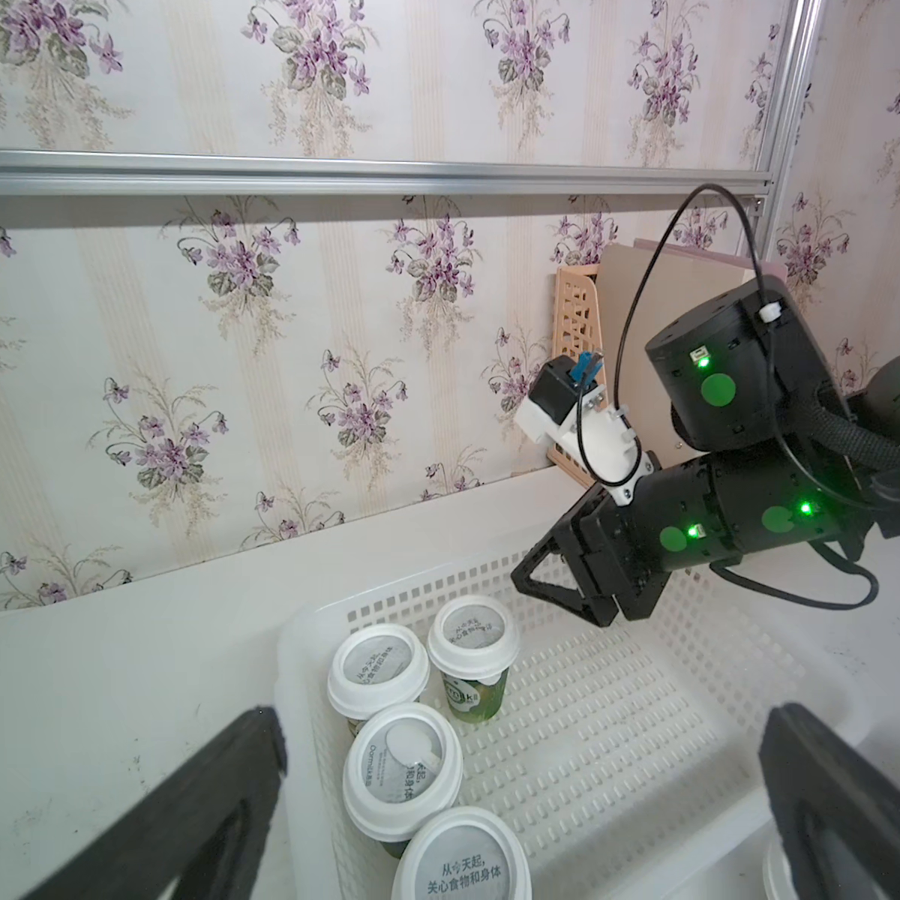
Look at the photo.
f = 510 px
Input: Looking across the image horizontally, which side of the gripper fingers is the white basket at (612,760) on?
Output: Right.
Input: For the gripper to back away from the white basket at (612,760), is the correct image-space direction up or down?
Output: Up.
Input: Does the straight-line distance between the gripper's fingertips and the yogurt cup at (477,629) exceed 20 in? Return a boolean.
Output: False
